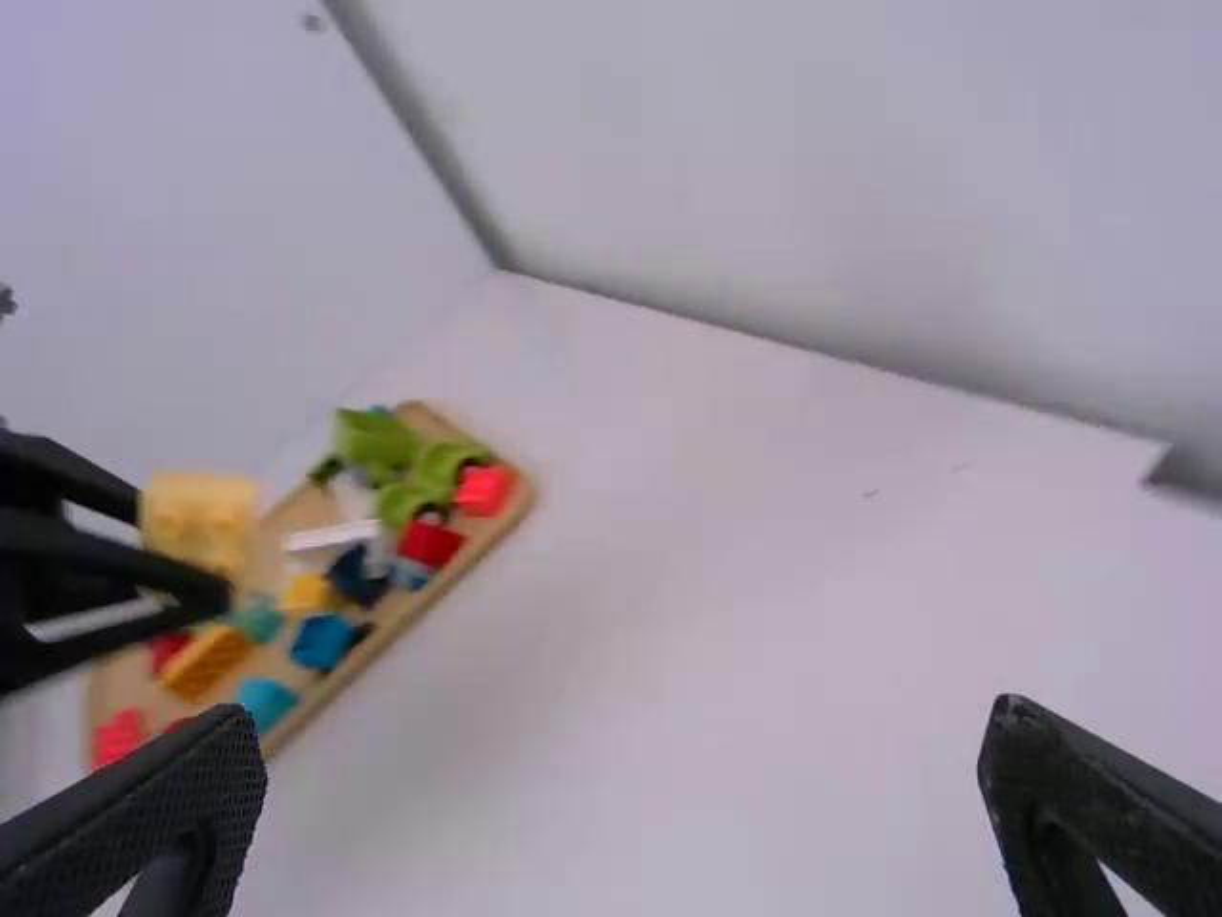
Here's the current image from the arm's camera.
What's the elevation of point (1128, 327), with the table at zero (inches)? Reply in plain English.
Its height is 1.9 inches.
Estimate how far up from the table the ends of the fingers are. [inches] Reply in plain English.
The drop is 9.5 inches.
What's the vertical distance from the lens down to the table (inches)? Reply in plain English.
The camera is at 12.7 inches.
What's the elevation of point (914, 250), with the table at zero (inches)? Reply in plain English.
Its height is 3.1 inches.
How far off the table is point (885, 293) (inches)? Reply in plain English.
It's 1.7 inches up.
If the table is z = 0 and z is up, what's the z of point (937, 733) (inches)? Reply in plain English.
Its height is 0.0 inches.
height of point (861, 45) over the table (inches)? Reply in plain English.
It's 7.7 inches up.
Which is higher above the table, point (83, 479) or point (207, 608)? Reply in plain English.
Point (83, 479) is higher.
